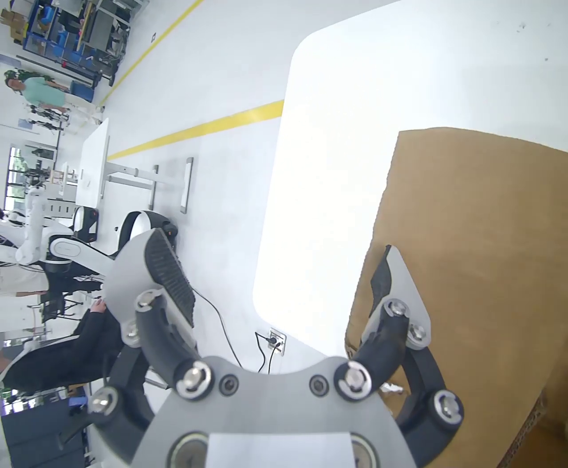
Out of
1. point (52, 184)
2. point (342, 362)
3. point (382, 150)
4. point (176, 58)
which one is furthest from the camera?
point (52, 184)

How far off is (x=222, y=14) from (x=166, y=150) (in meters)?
1.29

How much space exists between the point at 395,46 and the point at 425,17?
0.06m

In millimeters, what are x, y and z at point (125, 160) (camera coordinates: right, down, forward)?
(-2082, -1049, 2834)

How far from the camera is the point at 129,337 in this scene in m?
0.08

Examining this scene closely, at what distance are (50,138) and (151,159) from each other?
16.248 ft

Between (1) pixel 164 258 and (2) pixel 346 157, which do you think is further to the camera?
(2) pixel 346 157

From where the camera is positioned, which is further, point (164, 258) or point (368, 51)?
point (368, 51)

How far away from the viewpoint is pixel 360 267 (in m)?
0.33

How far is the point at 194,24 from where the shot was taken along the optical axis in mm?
1967

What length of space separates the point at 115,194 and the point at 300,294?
372.8 cm

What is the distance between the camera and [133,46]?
122.91 inches

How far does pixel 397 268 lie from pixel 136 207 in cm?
300.5

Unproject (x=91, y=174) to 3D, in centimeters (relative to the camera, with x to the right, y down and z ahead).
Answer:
(-134.1, -44.8, 146.6)

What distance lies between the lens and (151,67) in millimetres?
2566

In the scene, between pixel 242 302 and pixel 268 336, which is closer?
pixel 268 336

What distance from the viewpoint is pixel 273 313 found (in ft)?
1.42

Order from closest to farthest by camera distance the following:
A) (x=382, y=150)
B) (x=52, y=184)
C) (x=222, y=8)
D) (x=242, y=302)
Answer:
(x=382, y=150), (x=242, y=302), (x=222, y=8), (x=52, y=184)

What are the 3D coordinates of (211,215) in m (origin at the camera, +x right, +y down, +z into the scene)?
(-0.488, -0.156, 1.596)

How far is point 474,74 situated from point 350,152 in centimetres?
18.2

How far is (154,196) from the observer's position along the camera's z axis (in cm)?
223.1

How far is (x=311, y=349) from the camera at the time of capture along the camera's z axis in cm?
105.3

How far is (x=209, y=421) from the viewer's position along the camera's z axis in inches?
2.00
